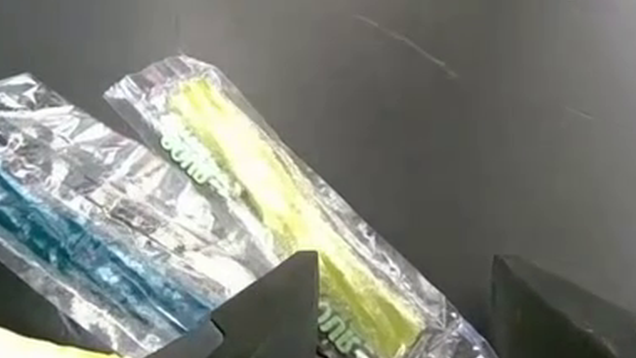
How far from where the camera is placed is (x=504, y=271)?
0.310 ft

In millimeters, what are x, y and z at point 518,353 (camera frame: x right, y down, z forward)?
(34, 29, 88)

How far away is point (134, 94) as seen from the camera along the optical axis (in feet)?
0.469

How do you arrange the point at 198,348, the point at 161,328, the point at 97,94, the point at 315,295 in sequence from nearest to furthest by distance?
the point at 198,348 < the point at 315,295 < the point at 161,328 < the point at 97,94

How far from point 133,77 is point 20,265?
5.3 cm

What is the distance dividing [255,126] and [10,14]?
7.9 centimetres

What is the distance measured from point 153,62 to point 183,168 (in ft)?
0.110

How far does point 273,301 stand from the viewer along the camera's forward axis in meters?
0.081

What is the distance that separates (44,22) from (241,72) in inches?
2.30

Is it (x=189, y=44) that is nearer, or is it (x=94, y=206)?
(x=94, y=206)

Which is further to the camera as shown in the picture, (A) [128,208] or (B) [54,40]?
(B) [54,40]

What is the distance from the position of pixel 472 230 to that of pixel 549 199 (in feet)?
0.067

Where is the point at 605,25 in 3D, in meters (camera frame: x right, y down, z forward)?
(0.079, -0.042, 0.144)

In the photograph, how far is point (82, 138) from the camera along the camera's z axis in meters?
0.138

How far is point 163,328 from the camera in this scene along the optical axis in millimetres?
117

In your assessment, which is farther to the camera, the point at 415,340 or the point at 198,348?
the point at 415,340

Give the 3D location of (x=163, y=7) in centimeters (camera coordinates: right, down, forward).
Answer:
(-4.3, -4.7, 15.4)

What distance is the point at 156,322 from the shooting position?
4.62 inches

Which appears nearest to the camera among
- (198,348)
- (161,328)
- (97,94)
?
(198,348)

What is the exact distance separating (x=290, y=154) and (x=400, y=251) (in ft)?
0.117

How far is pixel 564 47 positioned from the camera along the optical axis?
14.2 centimetres

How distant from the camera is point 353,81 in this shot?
14.1 cm

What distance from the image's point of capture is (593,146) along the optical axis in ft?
0.427
